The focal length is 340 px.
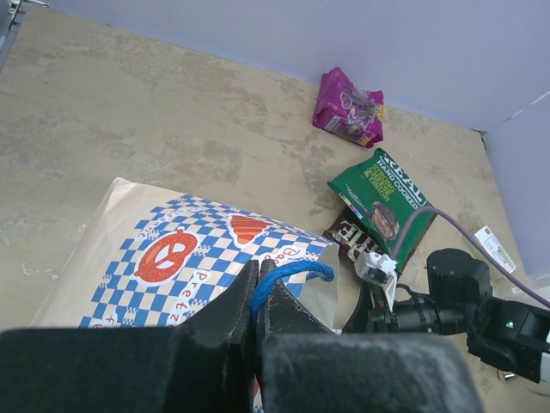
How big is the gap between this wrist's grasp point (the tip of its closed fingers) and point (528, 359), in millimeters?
389

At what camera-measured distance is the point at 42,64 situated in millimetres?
547

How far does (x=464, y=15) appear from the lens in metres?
0.65

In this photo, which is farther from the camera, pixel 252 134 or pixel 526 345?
pixel 252 134

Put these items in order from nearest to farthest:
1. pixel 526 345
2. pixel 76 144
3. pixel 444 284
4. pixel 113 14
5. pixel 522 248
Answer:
pixel 526 345 < pixel 444 284 < pixel 76 144 < pixel 113 14 < pixel 522 248

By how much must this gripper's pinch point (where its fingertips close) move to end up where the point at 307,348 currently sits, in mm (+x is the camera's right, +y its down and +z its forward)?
(11, -11, -115)

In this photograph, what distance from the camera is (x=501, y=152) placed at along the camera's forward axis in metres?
0.94

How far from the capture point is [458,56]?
735 mm

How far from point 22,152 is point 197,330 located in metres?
0.55

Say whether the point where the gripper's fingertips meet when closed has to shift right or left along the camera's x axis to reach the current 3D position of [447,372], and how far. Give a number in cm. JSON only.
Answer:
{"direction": "right", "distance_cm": 2.4}

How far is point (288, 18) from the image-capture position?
64.1 centimetres

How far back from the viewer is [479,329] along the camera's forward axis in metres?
0.41

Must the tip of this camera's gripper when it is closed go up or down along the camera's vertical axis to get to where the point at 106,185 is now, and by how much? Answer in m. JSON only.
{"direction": "up", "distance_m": 0.062}

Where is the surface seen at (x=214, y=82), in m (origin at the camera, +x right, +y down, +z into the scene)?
(-0.130, -0.255, 0.667)

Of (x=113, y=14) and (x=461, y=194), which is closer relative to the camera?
(x=113, y=14)

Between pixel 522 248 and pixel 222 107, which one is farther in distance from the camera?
pixel 522 248

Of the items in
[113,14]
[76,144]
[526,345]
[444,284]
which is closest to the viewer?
[526,345]

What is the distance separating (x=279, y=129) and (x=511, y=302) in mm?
484

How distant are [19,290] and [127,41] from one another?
0.47 m

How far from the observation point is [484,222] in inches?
31.90

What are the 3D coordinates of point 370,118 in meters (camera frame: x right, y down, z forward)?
(0.190, -0.189, 0.691)

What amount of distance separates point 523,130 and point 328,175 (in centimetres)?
61.5

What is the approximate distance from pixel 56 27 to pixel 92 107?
0.18 meters

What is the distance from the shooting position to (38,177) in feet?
1.56

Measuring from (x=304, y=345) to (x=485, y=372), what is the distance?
780 mm

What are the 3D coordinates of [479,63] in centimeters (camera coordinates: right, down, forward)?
(45.9, -33.4, 75.4)

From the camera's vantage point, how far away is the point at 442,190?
796mm
